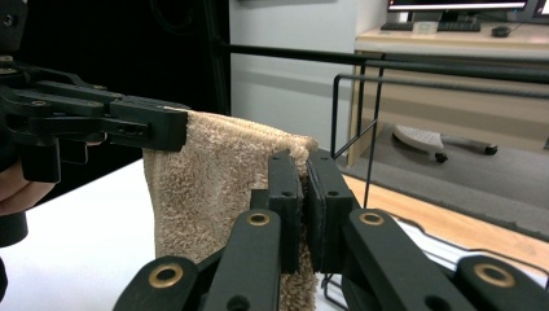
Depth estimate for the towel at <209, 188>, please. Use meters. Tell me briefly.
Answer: It's 0.14 metres away.
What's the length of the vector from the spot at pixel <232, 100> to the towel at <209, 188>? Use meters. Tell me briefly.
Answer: Best guess: 1.94 metres.
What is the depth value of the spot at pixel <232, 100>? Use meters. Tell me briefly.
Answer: That's 2.02 metres.
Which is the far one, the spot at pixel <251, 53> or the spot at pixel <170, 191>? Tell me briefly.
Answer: The spot at pixel <251, 53> is the farther one.
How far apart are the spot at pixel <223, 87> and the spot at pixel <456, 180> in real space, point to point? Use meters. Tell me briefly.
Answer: Somewhere around 1.42 metres.
